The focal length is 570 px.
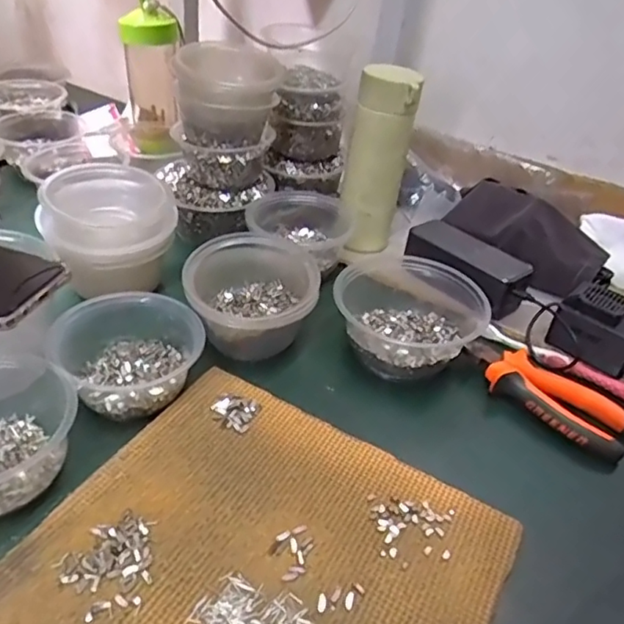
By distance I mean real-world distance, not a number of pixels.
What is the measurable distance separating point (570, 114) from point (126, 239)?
0.58 meters

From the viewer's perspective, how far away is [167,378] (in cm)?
44.9

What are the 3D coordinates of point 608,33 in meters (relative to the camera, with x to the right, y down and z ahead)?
(0.322, -0.302, 0.620)

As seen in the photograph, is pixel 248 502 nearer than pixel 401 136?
Yes

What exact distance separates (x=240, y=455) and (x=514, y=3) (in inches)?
26.87

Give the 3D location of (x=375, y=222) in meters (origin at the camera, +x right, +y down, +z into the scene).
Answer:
(0.071, -0.100, 0.637)

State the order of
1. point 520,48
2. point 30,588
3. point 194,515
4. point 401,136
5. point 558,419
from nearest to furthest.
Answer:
point 30,588
point 194,515
point 558,419
point 401,136
point 520,48

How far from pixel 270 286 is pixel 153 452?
198mm

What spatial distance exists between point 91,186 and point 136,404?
0.822 feet

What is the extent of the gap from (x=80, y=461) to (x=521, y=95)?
2.427ft

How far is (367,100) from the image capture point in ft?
1.91

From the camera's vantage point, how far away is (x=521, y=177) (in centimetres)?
71.7

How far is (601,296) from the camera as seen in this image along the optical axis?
52.3cm

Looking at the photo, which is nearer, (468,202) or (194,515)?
(194,515)

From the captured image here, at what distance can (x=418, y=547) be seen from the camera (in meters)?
0.37

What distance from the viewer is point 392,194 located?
25.30 inches

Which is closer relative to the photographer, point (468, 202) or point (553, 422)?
point (553, 422)

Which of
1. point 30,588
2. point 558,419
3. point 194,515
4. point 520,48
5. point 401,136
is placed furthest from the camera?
point 520,48

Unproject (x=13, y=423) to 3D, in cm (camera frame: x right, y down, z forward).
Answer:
(-21.8, 8.2, 41.7)

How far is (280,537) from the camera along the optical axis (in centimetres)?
36.6

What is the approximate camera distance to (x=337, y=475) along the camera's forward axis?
16.19 inches

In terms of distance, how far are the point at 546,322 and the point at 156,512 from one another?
0.39m

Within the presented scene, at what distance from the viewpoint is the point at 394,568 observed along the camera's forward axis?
358 mm
